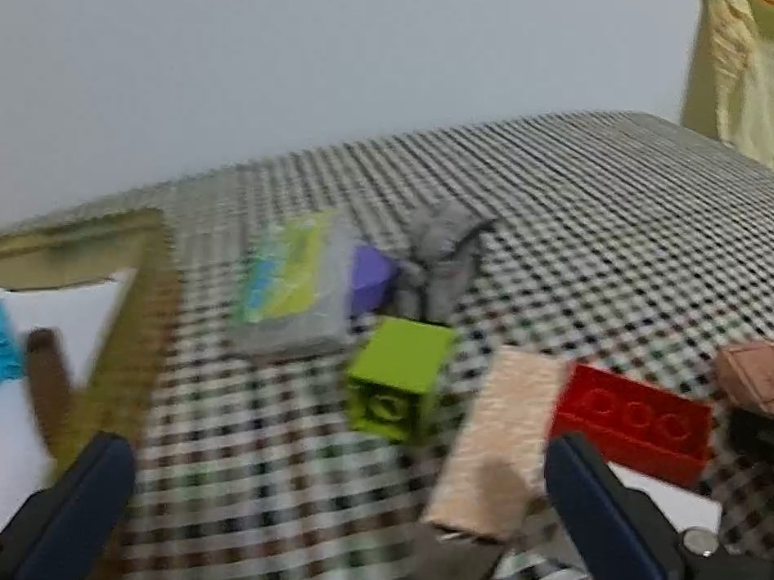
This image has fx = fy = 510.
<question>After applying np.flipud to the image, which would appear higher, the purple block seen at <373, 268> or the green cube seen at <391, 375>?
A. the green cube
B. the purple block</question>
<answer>A. the green cube</answer>
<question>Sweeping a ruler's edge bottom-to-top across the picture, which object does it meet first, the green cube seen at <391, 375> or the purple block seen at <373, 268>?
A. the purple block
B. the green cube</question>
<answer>B. the green cube</answer>
